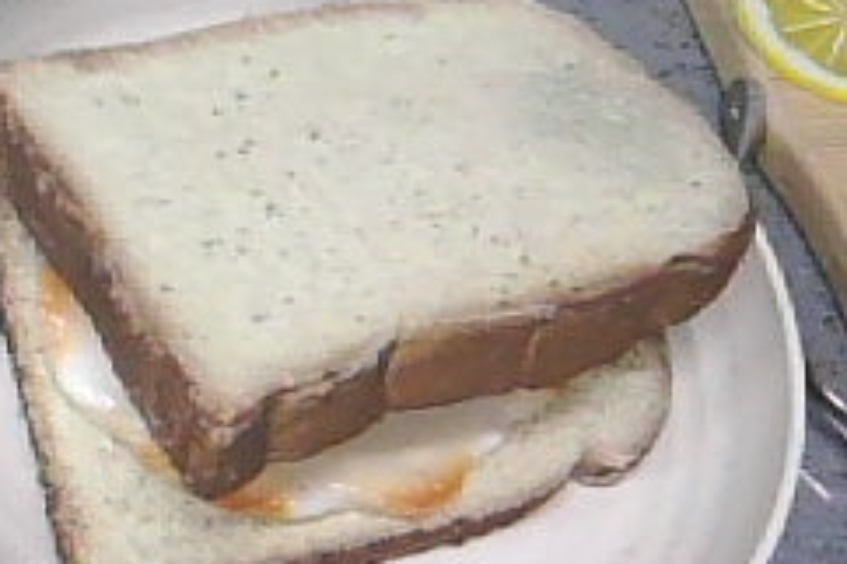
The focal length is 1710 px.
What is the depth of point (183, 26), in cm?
39.3
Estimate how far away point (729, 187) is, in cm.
34.5
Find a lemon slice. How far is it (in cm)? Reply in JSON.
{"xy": [838, 12], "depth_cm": 43.0}
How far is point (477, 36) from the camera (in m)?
0.369
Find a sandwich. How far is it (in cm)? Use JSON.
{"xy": [341, 274], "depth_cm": 30.4}
